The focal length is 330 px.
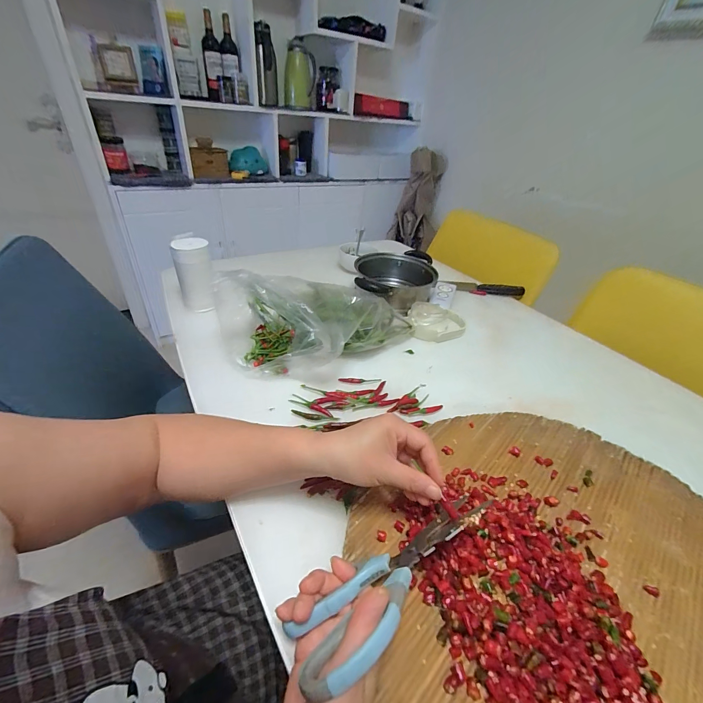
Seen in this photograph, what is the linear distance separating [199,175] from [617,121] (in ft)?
5.905

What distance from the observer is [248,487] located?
14.04 inches

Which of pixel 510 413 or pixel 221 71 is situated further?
pixel 221 71

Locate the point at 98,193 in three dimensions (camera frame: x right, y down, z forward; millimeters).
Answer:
(-1151, -721, 1511)

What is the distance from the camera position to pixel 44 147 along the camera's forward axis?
4.477 ft

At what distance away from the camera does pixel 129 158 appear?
1354 millimetres

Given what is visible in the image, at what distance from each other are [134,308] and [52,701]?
1787mm

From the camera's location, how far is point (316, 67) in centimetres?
148.8

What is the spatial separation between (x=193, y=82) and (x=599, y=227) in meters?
1.815

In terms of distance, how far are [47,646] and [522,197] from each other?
1.956m

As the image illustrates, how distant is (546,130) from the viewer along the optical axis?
167.1 centimetres

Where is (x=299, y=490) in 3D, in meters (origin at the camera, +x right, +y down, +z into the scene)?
(-0.062, 0.165, 0.395)

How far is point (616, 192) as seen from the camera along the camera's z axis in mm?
1435

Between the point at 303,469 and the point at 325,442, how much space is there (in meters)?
0.037

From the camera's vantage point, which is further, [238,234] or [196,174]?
[238,234]

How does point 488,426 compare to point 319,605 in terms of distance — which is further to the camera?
point 488,426

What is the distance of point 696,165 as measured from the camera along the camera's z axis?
123.7 cm

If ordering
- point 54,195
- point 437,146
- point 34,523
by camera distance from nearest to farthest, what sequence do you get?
point 34,523, point 54,195, point 437,146

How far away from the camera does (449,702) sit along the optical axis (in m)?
0.255

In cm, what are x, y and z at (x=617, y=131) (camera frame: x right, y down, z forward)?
(109.9, -90.9, 137.2)

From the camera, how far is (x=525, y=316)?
31.20 inches

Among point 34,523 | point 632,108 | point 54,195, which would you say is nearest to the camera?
point 34,523

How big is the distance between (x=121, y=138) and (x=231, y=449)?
154.5 centimetres
